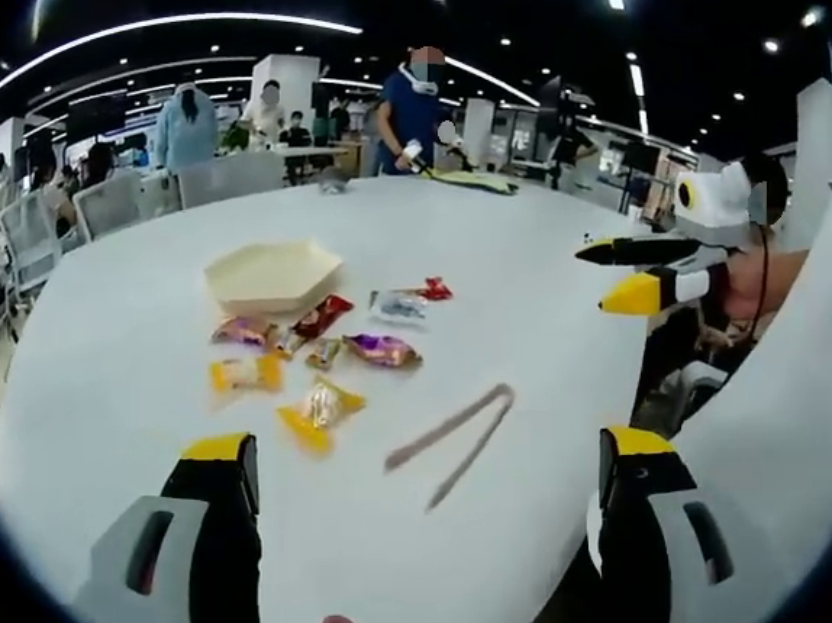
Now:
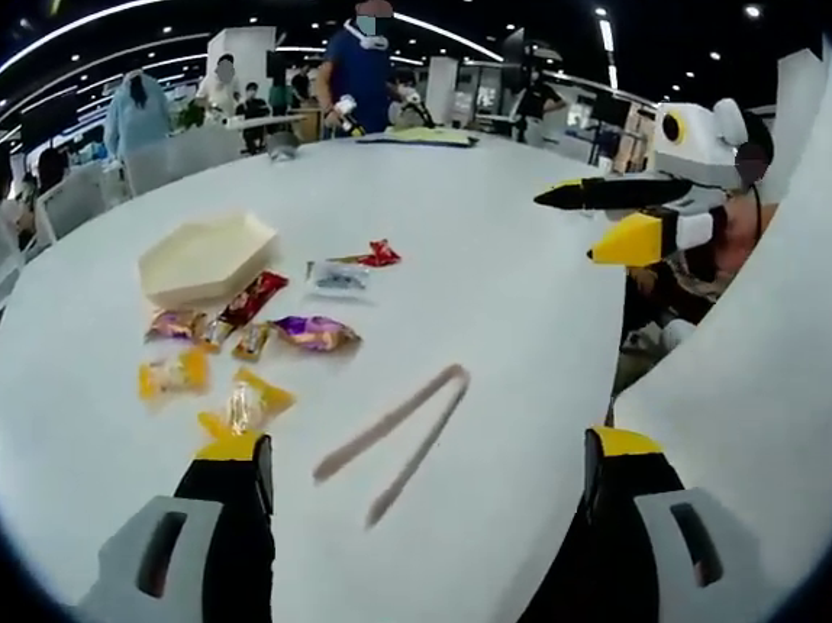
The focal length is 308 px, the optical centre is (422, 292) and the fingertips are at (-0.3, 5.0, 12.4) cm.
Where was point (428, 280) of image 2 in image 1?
[477, 314]
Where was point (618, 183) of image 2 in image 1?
[642, 242]
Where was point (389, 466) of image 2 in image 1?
[447, 462]
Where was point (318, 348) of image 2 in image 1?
[386, 363]
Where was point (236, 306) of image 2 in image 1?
[309, 321]
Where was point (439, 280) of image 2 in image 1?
[487, 315]
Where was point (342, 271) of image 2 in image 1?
[405, 301]
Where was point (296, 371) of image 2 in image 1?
[365, 381]
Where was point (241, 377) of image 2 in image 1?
[319, 381]
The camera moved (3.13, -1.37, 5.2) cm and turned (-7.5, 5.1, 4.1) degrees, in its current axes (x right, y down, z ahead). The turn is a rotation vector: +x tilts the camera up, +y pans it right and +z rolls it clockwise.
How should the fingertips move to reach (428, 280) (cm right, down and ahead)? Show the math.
In image 1: (477, 314)
Lens distortion: too large to triangulate
Depth ≈ 36.2 cm
Right of the camera = (x - centre x) * depth / focal length = (428 - 422) * 36.2 / 308 = 0.7 cm
Down from the camera = (y - centre y) * depth / focal length = (280 - 292) * 36.2 / 308 = -1.4 cm
From the fingertips = (right, down, depth) - fingertips = (0.7, -1.4, 36.2) - (-0.3, 5.0, 12.4) = (1.0, -6.4, 23.8) cm
Would the fingertips close on that exact spot? no
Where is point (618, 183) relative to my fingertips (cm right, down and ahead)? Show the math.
In image 1: (642, 242)
Lens distortion: too large to triangulate
Depth ≈ 21.8 cm
Right of the camera ≈ 17.2 cm
Down from the camera ≈ -9.6 cm
From the fingertips = (right, down, depth) - fingertips = (17.2, -9.6, 21.8) - (-0.3, 5.0, 12.4) = (17.5, -14.6, 9.4) cm
Would the fingertips close on that exact spot? no
